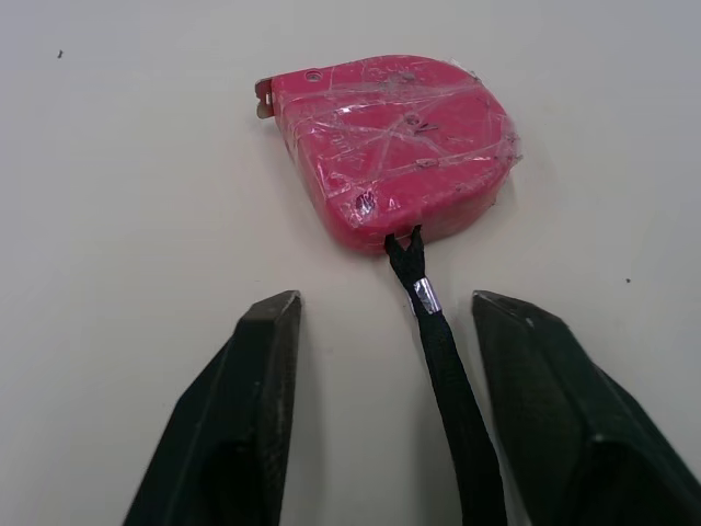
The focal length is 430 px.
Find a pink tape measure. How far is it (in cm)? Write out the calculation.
Pixel: (394, 147)
Opposite edges: (299, 172), (509, 118)
Size in pixels = √((509 − 299)² + (172 − 118)²) = 217 px
Real size ≈ 5.7 cm
Depth = focal length × real size ÷ size in pixels = 430 × 5.7 ÷ 217 = 11.3 cm
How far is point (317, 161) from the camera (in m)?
0.104
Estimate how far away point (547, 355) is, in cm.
7.2
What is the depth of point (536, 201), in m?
0.121
